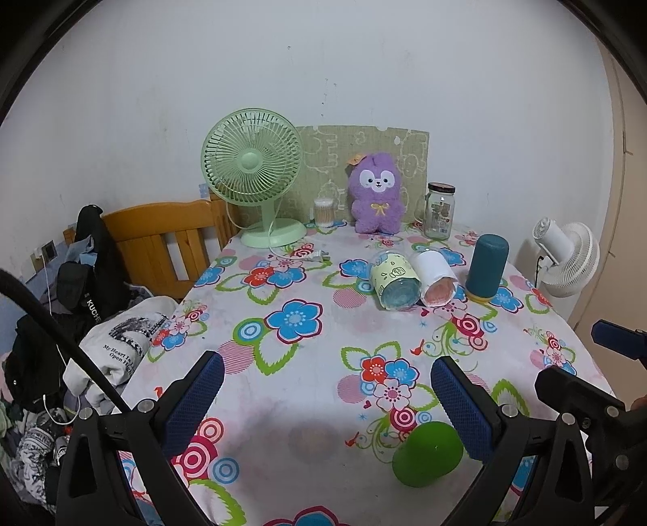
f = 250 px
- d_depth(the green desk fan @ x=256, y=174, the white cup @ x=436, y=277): 118 mm
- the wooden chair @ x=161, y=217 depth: 664 mm
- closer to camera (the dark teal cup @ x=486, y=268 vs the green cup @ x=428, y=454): the green cup
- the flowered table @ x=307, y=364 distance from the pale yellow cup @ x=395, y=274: 168 mm
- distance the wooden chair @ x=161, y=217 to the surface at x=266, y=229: 395 mm
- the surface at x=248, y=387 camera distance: 257 mm
